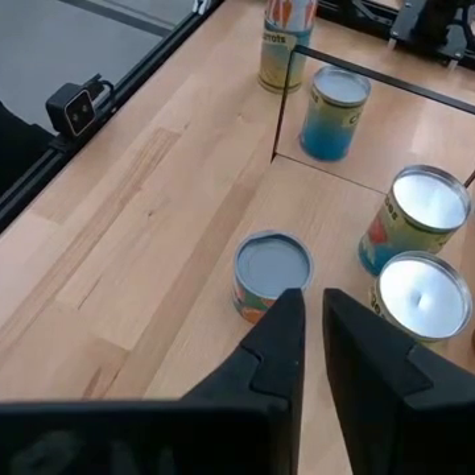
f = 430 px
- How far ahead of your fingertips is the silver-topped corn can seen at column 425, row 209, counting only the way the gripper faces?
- About 240mm along the axis.
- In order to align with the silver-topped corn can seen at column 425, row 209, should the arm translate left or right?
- The answer is right.
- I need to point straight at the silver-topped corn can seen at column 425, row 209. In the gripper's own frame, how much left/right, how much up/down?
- The gripper should go 113mm right and 46mm down.
